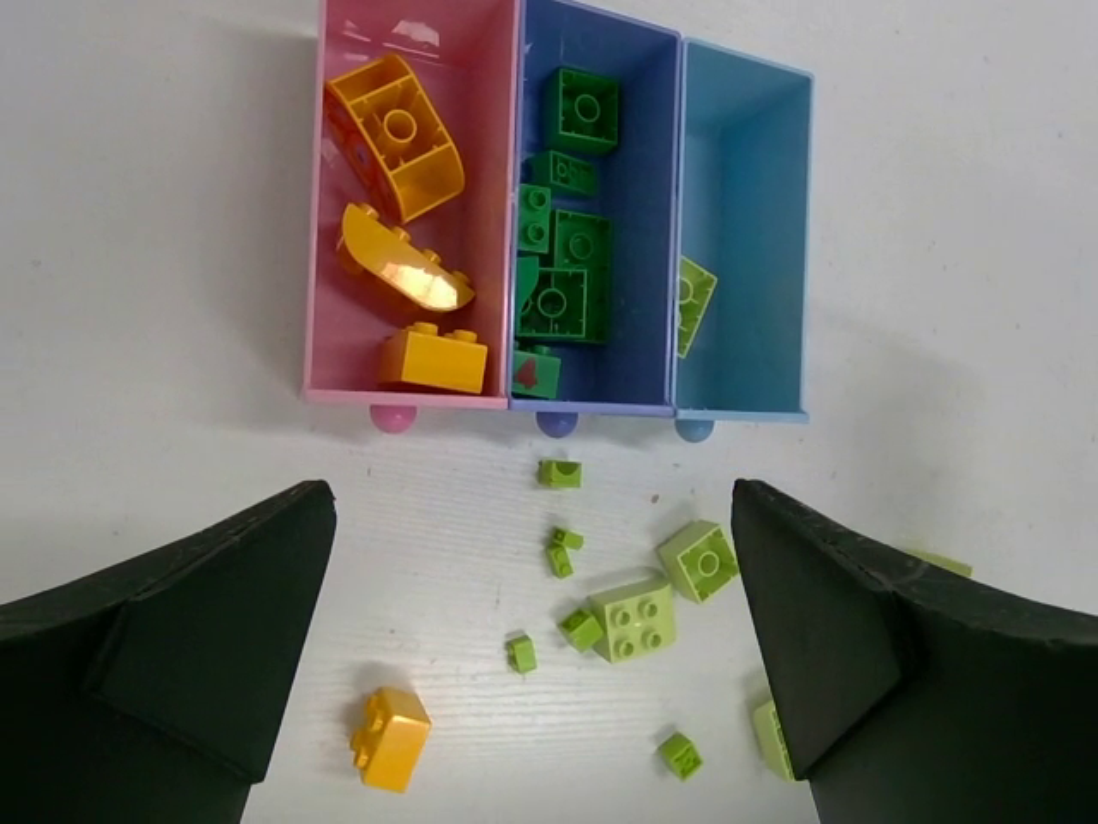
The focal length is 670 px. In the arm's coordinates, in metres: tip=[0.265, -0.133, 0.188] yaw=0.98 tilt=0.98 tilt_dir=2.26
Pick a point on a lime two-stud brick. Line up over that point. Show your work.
Lime two-stud brick: pixel (680, 756)
Spot straight below the gripper: (392, 469)
Offset right in the image ≈ 0.154 m
Offset up in the image ≈ -0.160 m
Image right, in the arm's axes = (cos(yaw), sin(yaw)) = (cos(0.98), sin(0.98)) = (0.557, 0.830)
Image up, in the arm's axes = (-sin(yaw), cos(yaw)) = (-0.830, 0.557)
Move = offset right × image right + offset up × image up = 0.154 × (0.557, 0.830) + (-0.160) × (-0.830, 0.557) = (0.219, 0.039) m
Goal = tip + move = (0.265, -0.133) + (0.219, 0.039) = (0.484, -0.094) m
Distance to move = √(0.219² + 0.039²) = 0.222 m
Lined up before the move (within 0.02 m)? 0.222 ≥ 0.02, so no
